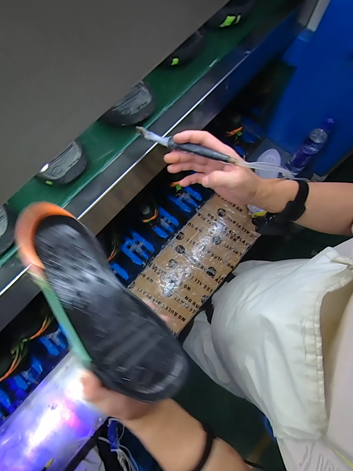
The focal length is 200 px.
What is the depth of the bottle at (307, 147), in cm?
72.1
